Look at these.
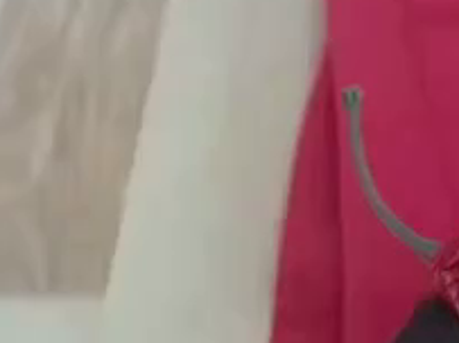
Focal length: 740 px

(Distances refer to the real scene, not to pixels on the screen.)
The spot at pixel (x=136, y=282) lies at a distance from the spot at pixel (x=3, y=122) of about 0.06 m.
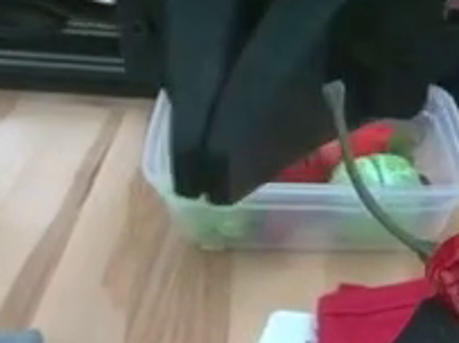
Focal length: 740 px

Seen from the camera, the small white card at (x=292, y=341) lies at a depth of 0.35 m.
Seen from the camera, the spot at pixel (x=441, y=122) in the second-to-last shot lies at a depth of 0.18 m.
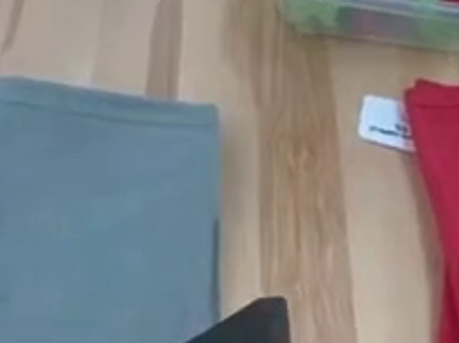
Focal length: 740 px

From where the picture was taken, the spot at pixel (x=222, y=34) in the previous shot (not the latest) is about 0.13 m away.
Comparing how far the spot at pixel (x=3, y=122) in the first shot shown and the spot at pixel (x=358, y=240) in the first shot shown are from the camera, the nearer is the spot at pixel (x=358, y=240) in the first shot shown.
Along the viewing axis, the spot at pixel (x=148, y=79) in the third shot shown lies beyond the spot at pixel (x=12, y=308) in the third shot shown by 0.09 m.
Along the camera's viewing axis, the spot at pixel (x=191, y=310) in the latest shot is 0.34 m out.
